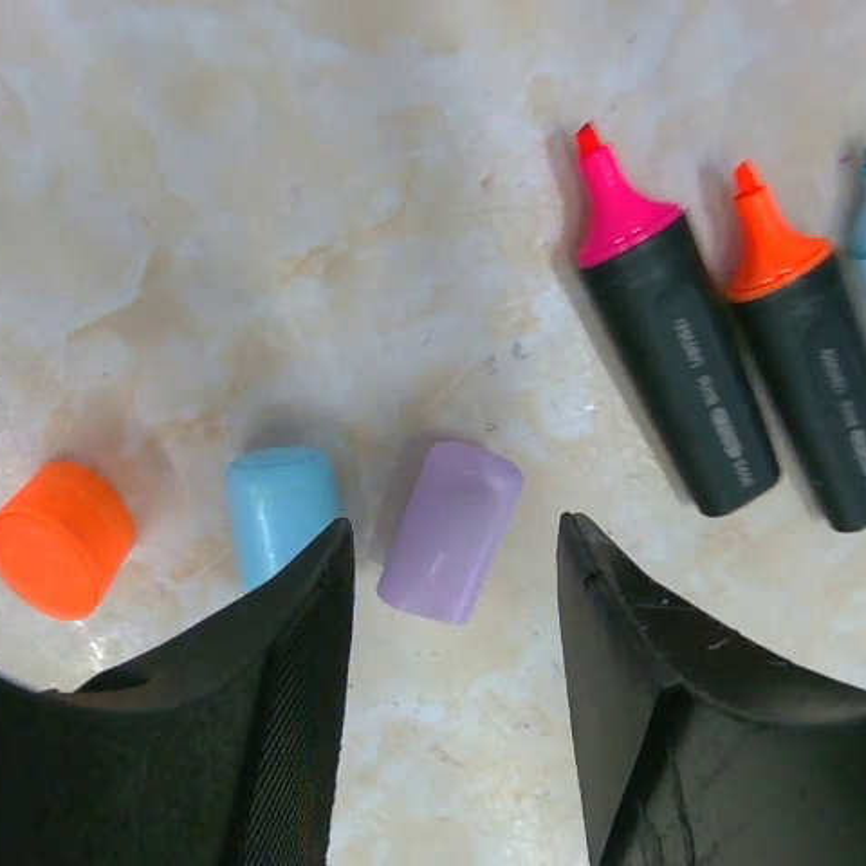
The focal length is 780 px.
Left or right: which way must the jaws travel to line up with the light-blue cap at (282, 479)? left
Report fingertip-to-purple cap at (468, 488) range. [cm] About 2.5 cm.
How far ahead of your fingertips is the light-blue cap at (282, 479), counting only the way the gripper faces? [cm] 1.7 cm forward.
